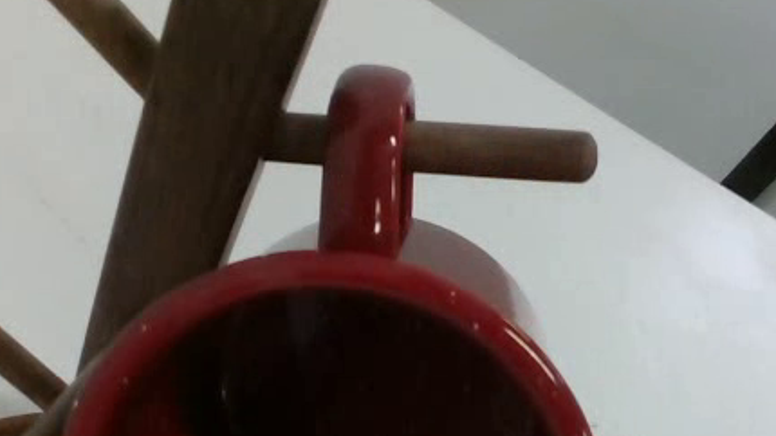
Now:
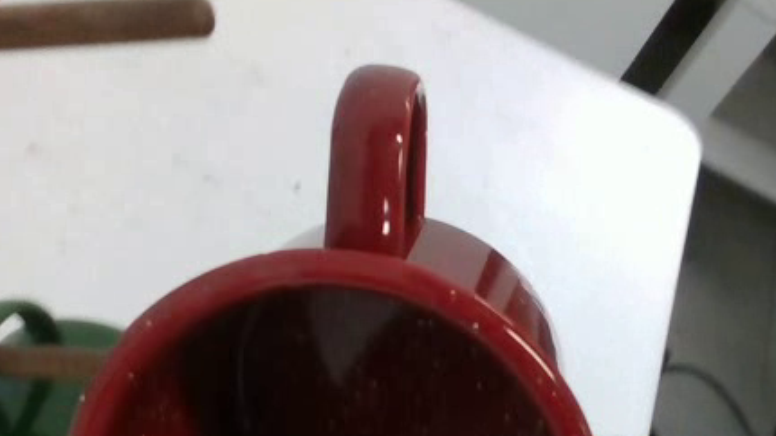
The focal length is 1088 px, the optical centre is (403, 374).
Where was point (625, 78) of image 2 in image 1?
hidden
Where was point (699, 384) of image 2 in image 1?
out of view
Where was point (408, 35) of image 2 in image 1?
hidden
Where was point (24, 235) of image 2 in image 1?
hidden
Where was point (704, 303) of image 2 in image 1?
hidden
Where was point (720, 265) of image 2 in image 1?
out of view
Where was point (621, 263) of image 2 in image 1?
[755, 392]
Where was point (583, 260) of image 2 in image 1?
[717, 384]
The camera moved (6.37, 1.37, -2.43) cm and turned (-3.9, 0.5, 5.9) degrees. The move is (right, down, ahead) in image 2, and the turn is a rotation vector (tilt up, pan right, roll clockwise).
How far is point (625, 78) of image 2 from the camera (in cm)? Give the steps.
Match in image 1: hidden, so can't triangulate
Depth ≈ 152.1 cm
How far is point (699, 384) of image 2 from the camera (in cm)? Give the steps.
Match in image 1: out of view, so can't triangulate
Depth ≈ 141.5 cm
